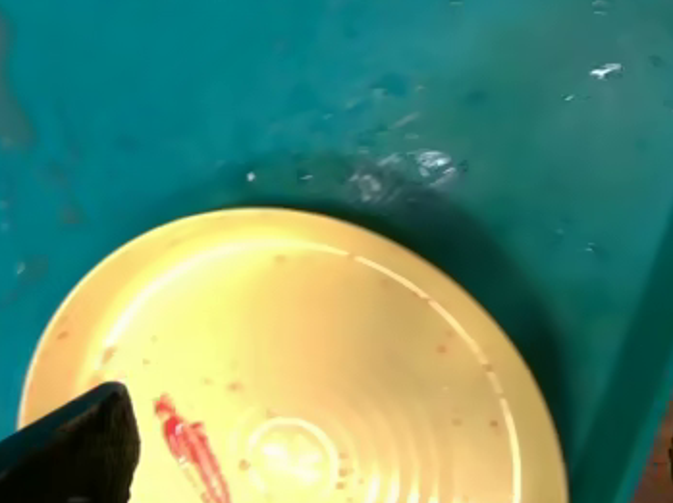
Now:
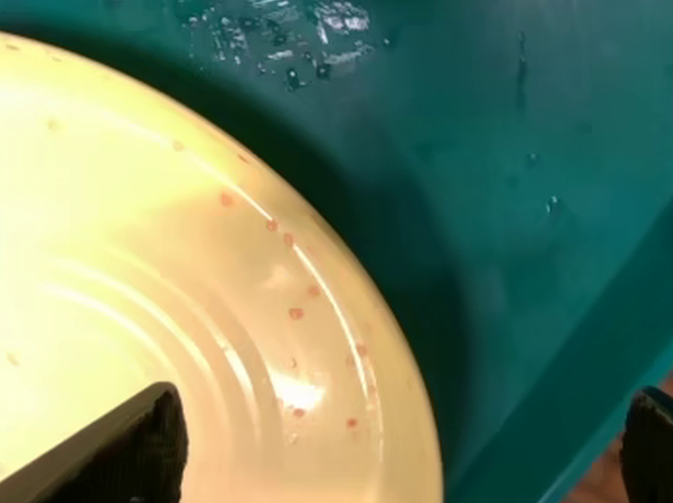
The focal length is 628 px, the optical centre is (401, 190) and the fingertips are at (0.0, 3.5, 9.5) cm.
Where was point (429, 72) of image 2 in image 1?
[491, 179]
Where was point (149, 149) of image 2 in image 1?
[334, 260]
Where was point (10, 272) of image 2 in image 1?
[265, 352]
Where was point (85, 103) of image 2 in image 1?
[298, 238]
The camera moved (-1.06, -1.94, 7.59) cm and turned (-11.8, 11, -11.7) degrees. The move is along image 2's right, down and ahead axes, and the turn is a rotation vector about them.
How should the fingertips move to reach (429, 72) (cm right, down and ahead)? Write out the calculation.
Match in image 1: (491, 179)
Lens distortion: small
With the camera's turn undone = (491, 179) rotated by (11.8, -11, 11.7) degrees = (385, 55)
Disparity in x = 385 - 429 = -44 px
Pixels from centre = 385 - 401 = -16 px
Depth = (focal length * move right - pixels from centre * move ahead) / disparity = (628 * (-1.06) - (-16) * 7.59) / (-44) = (-665.68 - (-121.44)) / (-44) = -544.24 / (-44) = 12.4 cm
Right of the camera = (x - centre x) * depth / focal length = (429 - 401) * 12.4 / 628 = 0.6 cm
Down from the camera = (y - centre y) * depth / focal length = (72 - 190) * 12.4 / 628 = -2.3 cm
From the fingertips = (right, down, depth) - fingertips = (0.6, -2.3, 12.4) - (0.0, 3.5, 9.5) = (0.6, -5.8, 2.9) cm
Between the fingers? no
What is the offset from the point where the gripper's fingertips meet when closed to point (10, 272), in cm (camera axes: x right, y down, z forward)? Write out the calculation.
Match in image 1: (265, 352)
Lens distortion: small
With the camera's turn undone = (265, 352) rotated by (11.8, -11, 11.7) degrees = (119, 181)
Disparity in x = 119 - 10 = 109 px
Pixels from centre = 119 - 401 = -282 px
Depth = (focal length * move right - pixels from centre * move ahead) / disparity = (628 * (-1.06) - (-282) * 7.59) / 109 = (-665.68 - (-2140.38)) / 109 = 1474.7 / 109 = 13.5 cm
Right of the camera = (x - centre x) * depth / focal length = (10 - 401) * 13.5 / 628 = -8.4 cm
Down from the camera = (y - centre y) * depth / focal length = (272 - 190) * 13.5 / 628 = 1.8 cm
From the fingertips = (right, down, depth) - fingertips = (-8.4, 1.8, 13.5) - (0.0, 3.5, 9.5) = (-8.4, -1.7, 4.0) cm
Between the fingers? no
